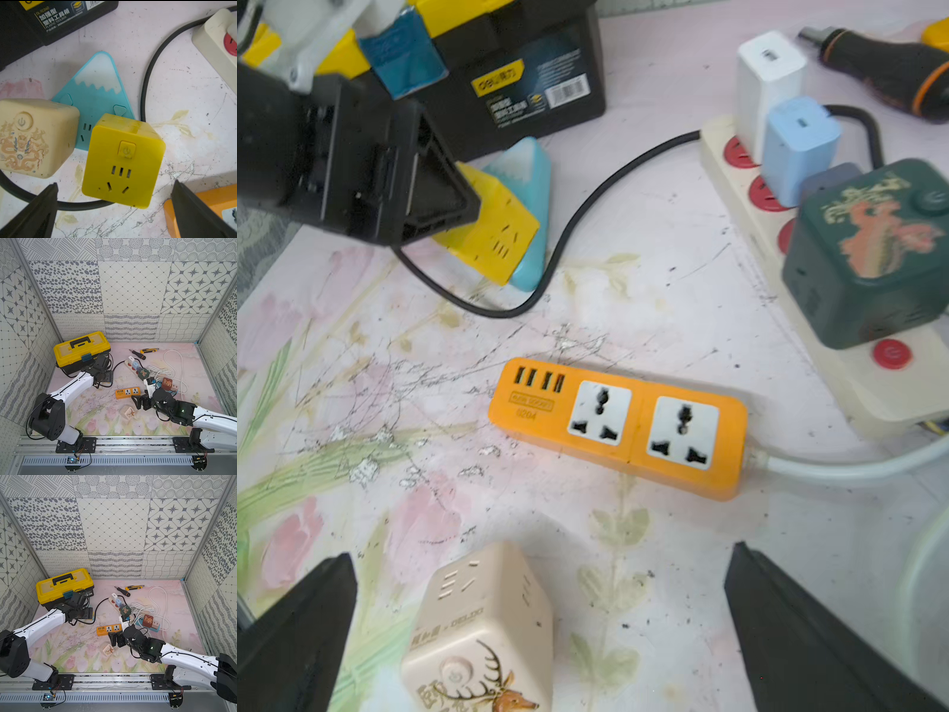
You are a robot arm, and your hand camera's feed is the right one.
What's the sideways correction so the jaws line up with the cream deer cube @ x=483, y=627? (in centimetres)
Left 2.4 cm
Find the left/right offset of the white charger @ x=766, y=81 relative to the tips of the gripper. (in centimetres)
Right 13.7 cm
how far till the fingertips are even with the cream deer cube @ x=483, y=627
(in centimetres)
4.3 cm
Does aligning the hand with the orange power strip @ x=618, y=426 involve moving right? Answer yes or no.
Yes
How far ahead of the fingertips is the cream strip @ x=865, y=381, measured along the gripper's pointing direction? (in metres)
0.115 m
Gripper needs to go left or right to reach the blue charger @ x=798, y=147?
Right
